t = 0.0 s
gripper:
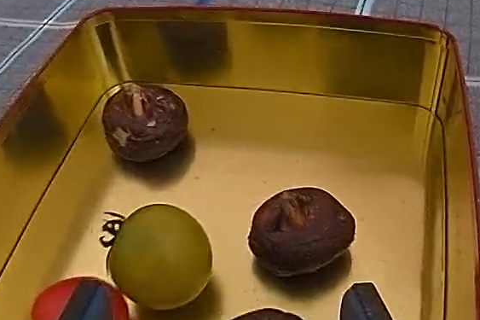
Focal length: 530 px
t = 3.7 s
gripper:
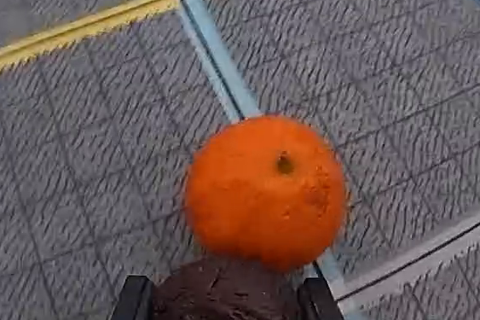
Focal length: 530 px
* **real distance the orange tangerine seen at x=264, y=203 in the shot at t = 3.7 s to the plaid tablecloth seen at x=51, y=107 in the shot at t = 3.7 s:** 7.6 centimeters
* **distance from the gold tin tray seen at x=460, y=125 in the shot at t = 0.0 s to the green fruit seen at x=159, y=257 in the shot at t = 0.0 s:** 11.6 centimeters
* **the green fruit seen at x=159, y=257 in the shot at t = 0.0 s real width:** 3.7 centimeters
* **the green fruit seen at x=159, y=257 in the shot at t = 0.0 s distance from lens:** 16.8 centimeters
